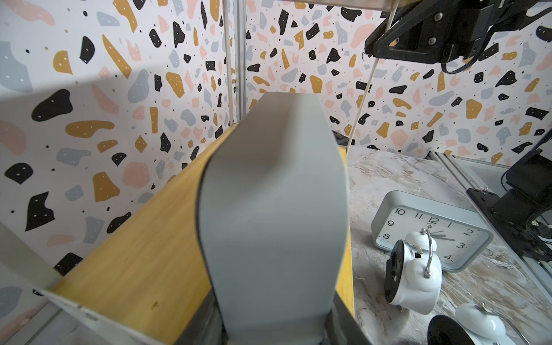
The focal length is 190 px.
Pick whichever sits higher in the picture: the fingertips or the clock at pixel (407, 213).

The clock at pixel (407, 213).

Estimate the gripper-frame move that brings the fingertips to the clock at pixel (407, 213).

221 millimetres right, 102 millimetres down and 197 millimetres forward.

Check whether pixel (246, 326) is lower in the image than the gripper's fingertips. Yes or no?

Yes.

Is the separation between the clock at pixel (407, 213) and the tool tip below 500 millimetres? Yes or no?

Yes.

